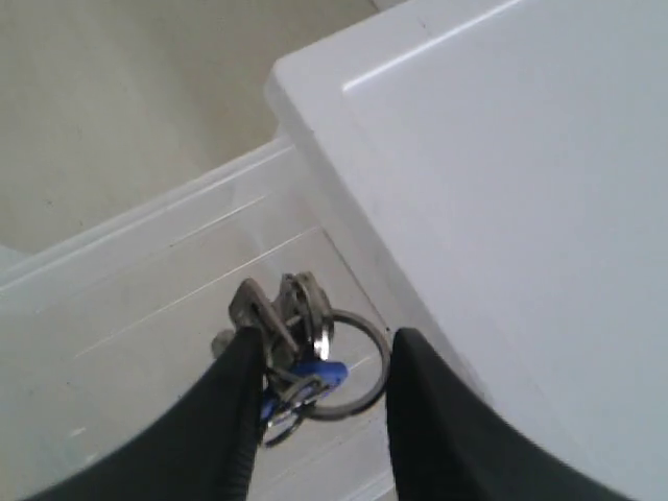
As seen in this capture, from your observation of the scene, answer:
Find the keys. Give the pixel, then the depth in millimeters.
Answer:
(297, 346), 111 millimeters

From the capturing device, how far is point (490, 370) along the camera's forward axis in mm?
179

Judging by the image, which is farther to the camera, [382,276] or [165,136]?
[165,136]

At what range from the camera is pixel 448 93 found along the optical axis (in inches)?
7.93

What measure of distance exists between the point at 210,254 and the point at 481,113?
246 millimetres

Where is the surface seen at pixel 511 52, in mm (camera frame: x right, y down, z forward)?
(75, -74, 216)

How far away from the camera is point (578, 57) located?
227 mm

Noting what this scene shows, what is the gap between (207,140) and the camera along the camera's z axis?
0.41 metres

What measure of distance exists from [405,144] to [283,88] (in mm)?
49

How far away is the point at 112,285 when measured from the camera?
0.36m

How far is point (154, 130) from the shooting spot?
39.8 cm

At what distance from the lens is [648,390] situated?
196 mm

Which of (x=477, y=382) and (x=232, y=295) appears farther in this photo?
(x=232, y=295)

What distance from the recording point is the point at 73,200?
1.215 ft

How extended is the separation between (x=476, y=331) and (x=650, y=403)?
7.7cm

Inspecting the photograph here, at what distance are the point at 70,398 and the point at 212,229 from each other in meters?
0.15

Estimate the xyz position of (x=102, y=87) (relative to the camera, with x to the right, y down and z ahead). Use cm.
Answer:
(-17.5, -10.8, 39.5)

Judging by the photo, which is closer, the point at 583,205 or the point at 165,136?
the point at 583,205
